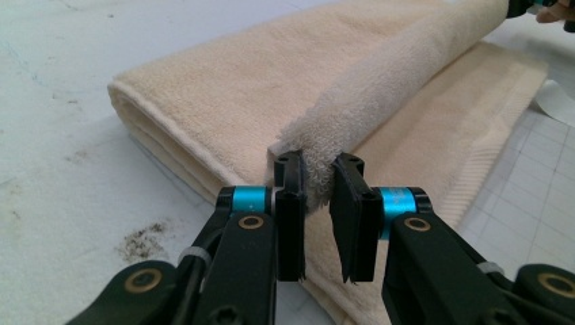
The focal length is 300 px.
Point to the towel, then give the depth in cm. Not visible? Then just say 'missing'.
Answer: (380, 87), 18cm
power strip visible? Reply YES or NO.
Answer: NO
